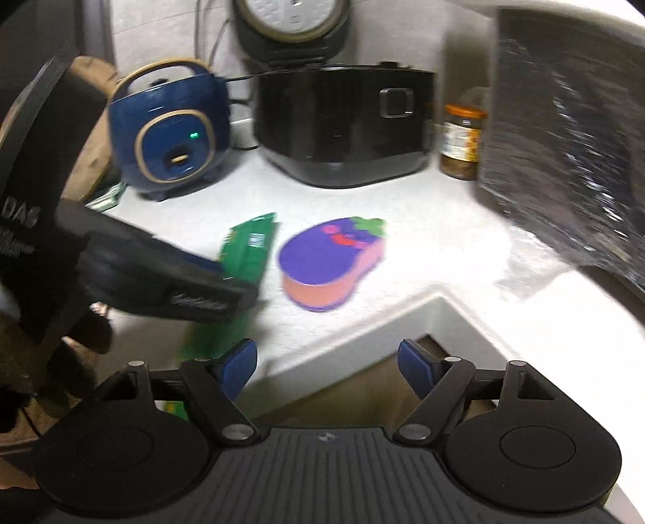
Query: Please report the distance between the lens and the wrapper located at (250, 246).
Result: 280 millimetres
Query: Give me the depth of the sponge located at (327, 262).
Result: 233 millimetres
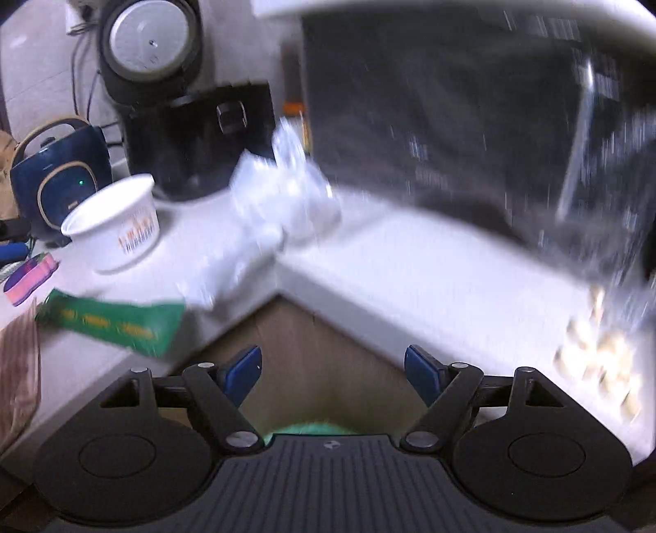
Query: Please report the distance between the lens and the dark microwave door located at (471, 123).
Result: 254 millimetres
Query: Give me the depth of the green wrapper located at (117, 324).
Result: 223 millimetres
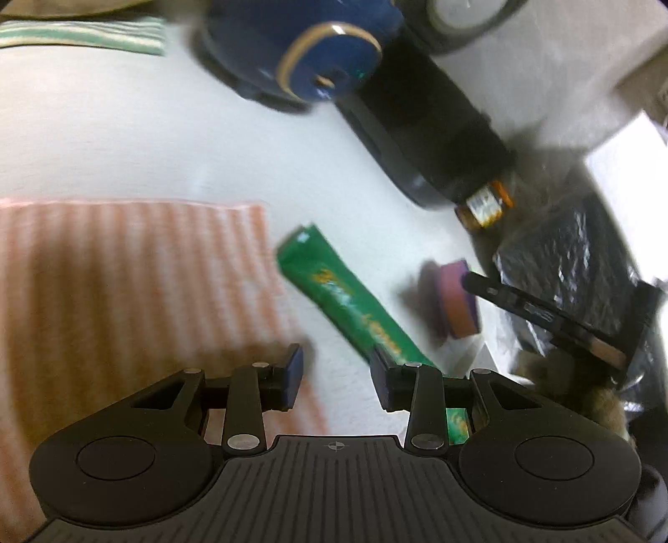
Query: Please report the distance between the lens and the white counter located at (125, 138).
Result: 173 millimetres
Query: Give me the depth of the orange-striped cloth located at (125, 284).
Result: 133 millimetres
